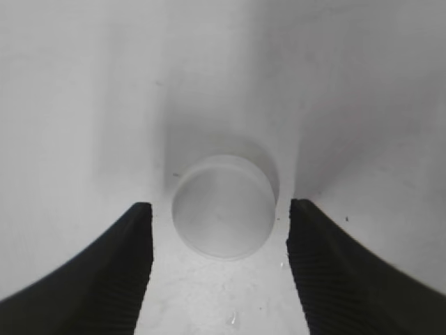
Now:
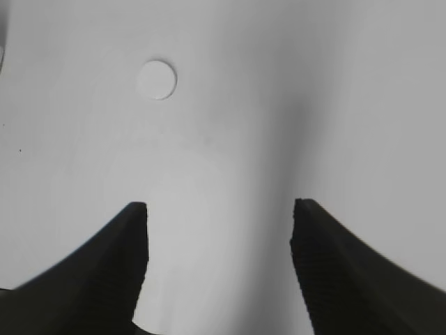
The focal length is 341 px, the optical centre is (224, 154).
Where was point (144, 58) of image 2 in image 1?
[199, 136]
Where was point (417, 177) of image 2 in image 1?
out of view
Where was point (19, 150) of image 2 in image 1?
out of view
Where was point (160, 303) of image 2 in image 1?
out of view
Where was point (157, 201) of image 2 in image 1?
out of view
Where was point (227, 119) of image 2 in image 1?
hidden
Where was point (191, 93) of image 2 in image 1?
hidden
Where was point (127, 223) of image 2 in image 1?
on the gripper
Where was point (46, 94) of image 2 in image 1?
out of view
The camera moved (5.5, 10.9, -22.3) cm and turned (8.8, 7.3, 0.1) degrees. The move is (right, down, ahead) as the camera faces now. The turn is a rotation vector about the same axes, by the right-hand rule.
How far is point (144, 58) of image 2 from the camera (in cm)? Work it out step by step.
Same point in image 1: (199, 136)
Lens distortion: small
Corrected for the turn = (199, 136) rotated by (-8.8, -7.3, -0.1) degrees = (154, 189)
Shift in y = 189 - 58 = 131 px
Pixels from centre = 189 - 154 = 35 px
Depth = (focal length * move down - pixels from centre * move ahead) / shift = (341 * 10.9 - 35 * (-22.3)) / 131 = (3716.9 - (-780.5)) / 131 = 4497.4 / 131 = 34.3 cm
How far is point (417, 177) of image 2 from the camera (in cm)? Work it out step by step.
Same point in image 1: out of view, so can't triangulate
Estimated depth: about 36.4 cm
